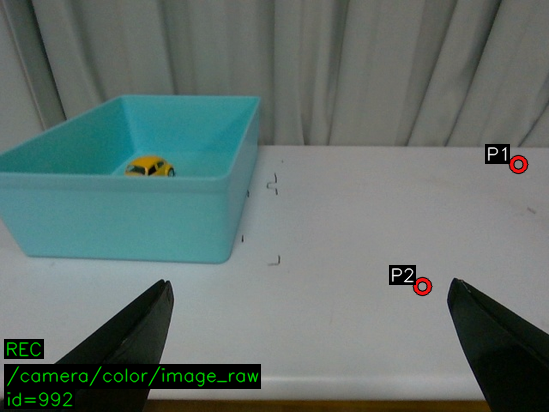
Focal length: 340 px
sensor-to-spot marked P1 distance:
61 centimetres
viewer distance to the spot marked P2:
36 centimetres
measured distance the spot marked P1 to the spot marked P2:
41 centimetres
